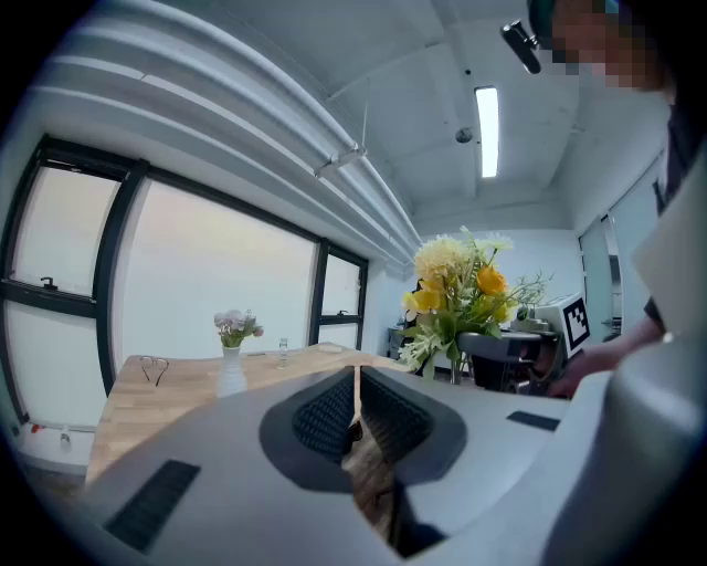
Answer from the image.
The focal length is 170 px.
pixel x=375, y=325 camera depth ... 227.1 cm
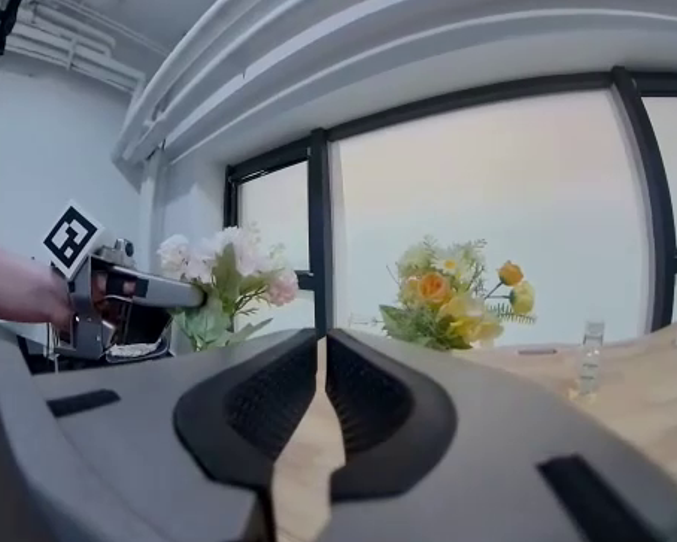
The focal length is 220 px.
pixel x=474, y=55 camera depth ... 55.2 cm
